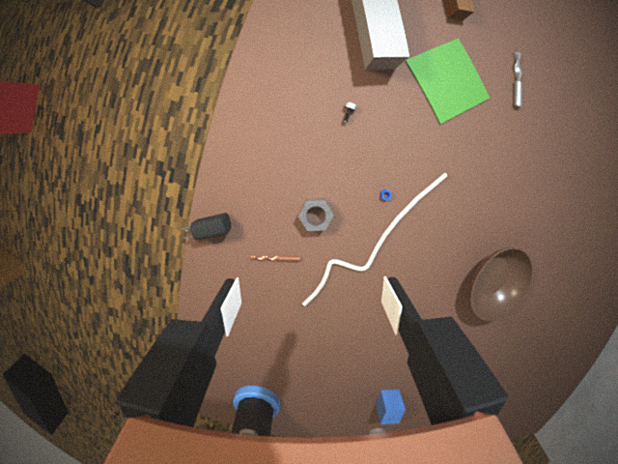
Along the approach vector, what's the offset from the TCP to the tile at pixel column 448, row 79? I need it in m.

0.200m.

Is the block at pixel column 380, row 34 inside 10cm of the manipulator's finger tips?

No.

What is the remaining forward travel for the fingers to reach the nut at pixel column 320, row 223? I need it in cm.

18.8cm.

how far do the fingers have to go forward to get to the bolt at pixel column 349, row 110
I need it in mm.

194mm.

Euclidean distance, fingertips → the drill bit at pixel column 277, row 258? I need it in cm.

21.2cm.

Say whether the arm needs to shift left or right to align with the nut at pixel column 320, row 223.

Right.

